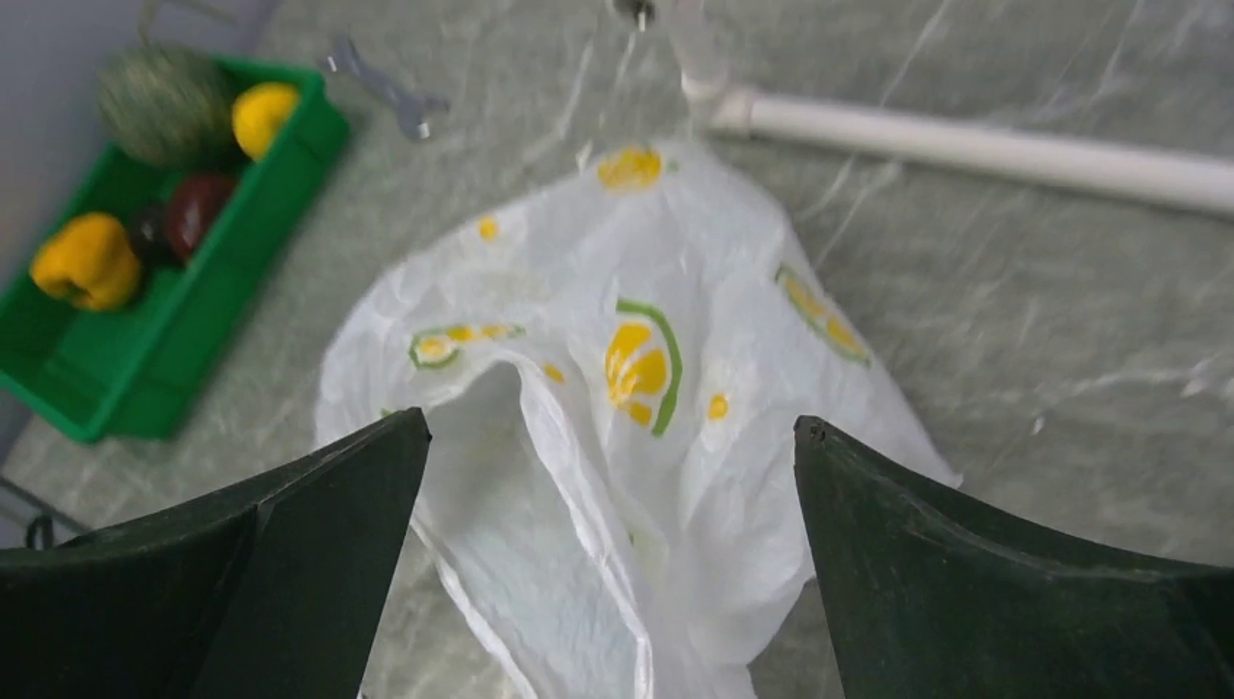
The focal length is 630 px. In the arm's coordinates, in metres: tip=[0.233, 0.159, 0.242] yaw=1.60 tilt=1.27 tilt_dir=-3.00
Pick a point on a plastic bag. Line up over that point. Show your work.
Plastic bag: pixel (696, 331)
Spot straight below the gripper: (729, 502)
Offset right in the image ≈ -0.010 m
Offset up in the image ≈ 0.078 m
Image right, in the arm's axes = (cos(yaw), sin(yaw)) = (cos(1.60), sin(1.60)) = (-0.029, 1.000)
Image up, in the arm's axes = (-sin(yaw), cos(yaw)) = (-1.000, -0.029)
Move = offset right × image right + offset up × image up = -0.010 × (-0.029, 1.000) + 0.078 × (-1.000, -0.029) = (-0.078, -0.012) m
New position = tip + move = (0.233, 0.159) + (-0.078, -0.012) = (0.155, 0.147) m
Length of the move = √((-0.078)² + (-0.012)²) = 0.079 m
Lined up before moving (within 0.02 m)? 0.079 ≥ 0.02, so no
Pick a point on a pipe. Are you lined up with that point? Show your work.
Pipe: pixel (1180, 181)
Spot straight below the gripper: (729, 502)
Offset right in the image ≈ 0.239 m
Offset up in the image ≈ 0.170 m
Image right, in the arm's axes = (cos(yaw), sin(yaw)) = (cos(1.60), sin(1.60)) = (-0.029, 1.000)
Image up, in the arm's axes = (-sin(yaw), cos(yaw)) = (-1.000, -0.029)
Move = offset right × image right + offset up × image up = 0.239 × (-0.029, 1.000) + 0.170 × (-1.000, -0.029) = (-0.177, 0.234) m
New position = tip + move = (0.233, 0.159) + (-0.177, 0.234) = (0.056, 0.393) m
Length of the move = √((-0.177)² + 0.234²) = 0.293 m
Lined up (within 0.02 m)? 0.293 ≥ 0.02, so no
